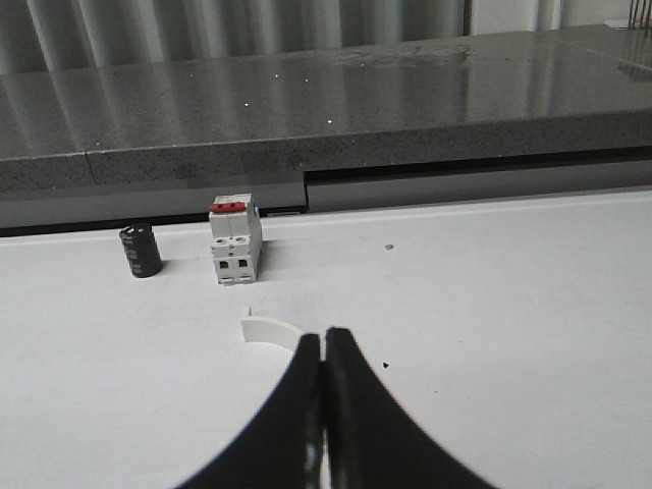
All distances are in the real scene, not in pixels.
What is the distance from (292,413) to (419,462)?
22mm

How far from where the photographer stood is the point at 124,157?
1.788 feet

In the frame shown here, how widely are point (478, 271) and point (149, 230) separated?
0.314 metres

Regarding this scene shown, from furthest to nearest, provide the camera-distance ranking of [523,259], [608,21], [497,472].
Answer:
[608,21], [523,259], [497,472]

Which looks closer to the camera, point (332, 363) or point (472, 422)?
point (332, 363)

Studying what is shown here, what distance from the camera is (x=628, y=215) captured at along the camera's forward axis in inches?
20.66

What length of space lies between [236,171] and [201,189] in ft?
0.177

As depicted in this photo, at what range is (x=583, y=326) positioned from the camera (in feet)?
1.257

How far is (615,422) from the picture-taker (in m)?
0.305

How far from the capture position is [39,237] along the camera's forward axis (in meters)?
0.598

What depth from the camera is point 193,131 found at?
584 millimetres

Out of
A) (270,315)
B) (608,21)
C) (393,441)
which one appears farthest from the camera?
(608,21)

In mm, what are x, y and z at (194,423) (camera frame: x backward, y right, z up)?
(-333, -85, -126)

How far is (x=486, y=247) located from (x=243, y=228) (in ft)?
0.775

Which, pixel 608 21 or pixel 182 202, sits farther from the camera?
pixel 608 21

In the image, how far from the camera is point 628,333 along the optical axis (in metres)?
0.372

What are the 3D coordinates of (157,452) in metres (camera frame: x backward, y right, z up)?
(-0.315, -0.103, -0.137)

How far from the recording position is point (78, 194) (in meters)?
0.578

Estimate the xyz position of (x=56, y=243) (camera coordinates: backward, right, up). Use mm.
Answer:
(-581, -306, -13)

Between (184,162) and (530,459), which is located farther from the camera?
(184,162)

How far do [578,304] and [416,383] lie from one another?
161mm

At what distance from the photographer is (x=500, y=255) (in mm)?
479

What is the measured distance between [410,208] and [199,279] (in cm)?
25.2
